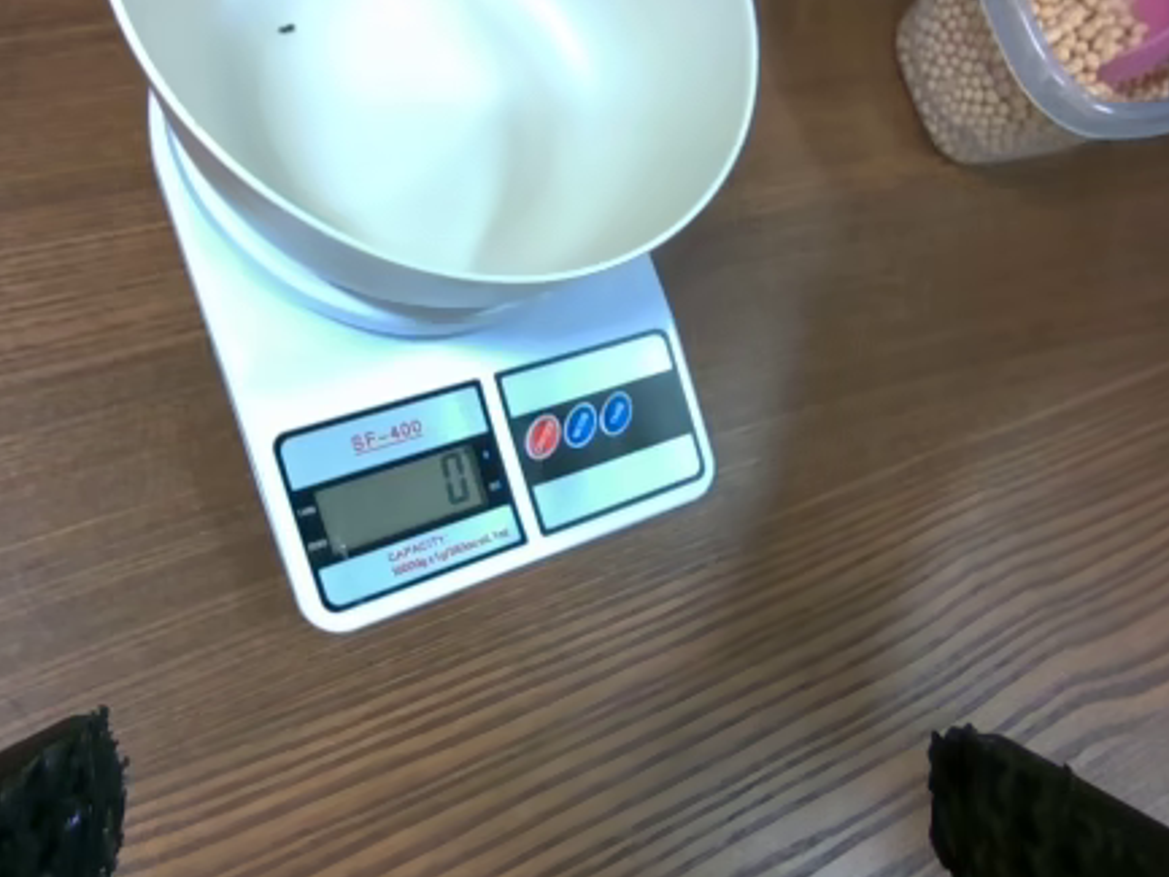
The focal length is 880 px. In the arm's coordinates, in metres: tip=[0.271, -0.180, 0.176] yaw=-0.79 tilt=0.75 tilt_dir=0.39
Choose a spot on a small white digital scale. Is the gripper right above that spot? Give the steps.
Small white digital scale: at (471, 443)
Spot straight below the gripper: (338, 697)
Error right in the picture ~ 0.034 m
Error up in the picture ~ 0.079 m
Picture right, in the arm's axes = (cos(yaw), sin(yaw)) = (cos(-0.79), sin(-0.79)) = (0.704, -0.710)
Picture up, in the arm's axes = (-sin(yaw), cos(yaw)) = (0.710, 0.704)
Move = error right * picture right + error up * picture up = 0.034 * (0.704, -0.710) + 0.079 * (0.710, 0.704) = (0.080, 0.031) m
New position = tip + move = (0.271, -0.180) + (0.080, 0.031) = (0.351, -0.149) m
Distance to move = sqrt(0.080**2 + 0.031**2) = 0.086 m
Lined up (within 0.02 m)? 0.086 >= 0.02, so no
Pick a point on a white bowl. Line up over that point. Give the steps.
White bowl: at (465, 130)
Spot straight below the gripper: (338, 697)
Error right in the picture ~ 0.025 m
Error up in the picture ~ 0.175 m
Picture right, in the arm's axes = (cos(yaw), sin(yaw)) = (cos(-0.79), sin(-0.79)) = (0.704, -0.710)
Picture up, in the arm's axes = (-sin(yaw), cos(yaw)) = (0.710, 0.704)
Move = error right * picture right + error up * picture up = 0.025 * (0.704, -0.710) + 0.175 * (0.710, 0.704) = (0.142, 0.105) m
New position = tip + move = (0.271, -0.180) + (0.142, 0.105) = (0.413, -0.075) m
Distance to move = sqrt(0.142**2 + 0.105**2) = 0.177 m
Lined up before the move (within 0.02 m)? 0.177 >= 0.02, so no
